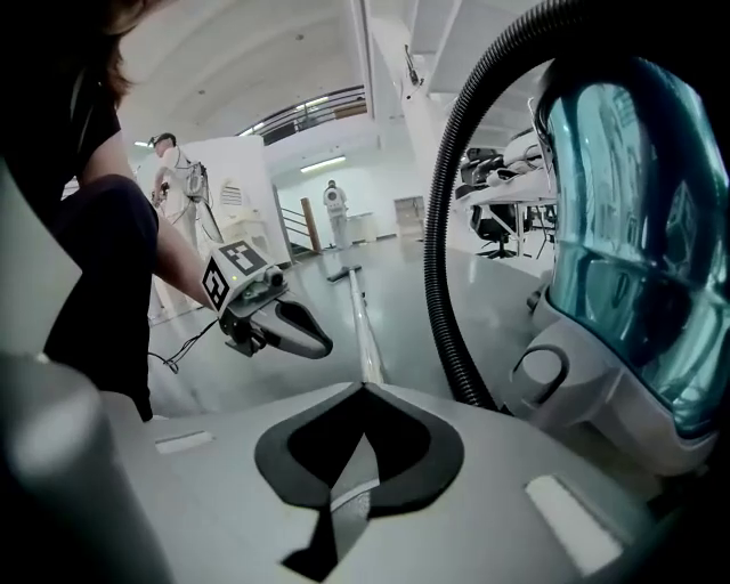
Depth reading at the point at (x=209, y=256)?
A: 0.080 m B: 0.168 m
B
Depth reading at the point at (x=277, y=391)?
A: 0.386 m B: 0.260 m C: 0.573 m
B
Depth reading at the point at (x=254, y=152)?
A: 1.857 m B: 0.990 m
A
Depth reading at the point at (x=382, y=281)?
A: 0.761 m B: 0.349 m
A
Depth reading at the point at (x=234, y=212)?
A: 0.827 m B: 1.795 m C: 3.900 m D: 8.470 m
B
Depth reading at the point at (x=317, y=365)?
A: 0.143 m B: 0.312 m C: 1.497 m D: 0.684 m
B
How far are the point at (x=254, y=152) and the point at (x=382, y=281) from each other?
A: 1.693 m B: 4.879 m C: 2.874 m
C
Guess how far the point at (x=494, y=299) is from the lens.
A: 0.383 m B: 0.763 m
A
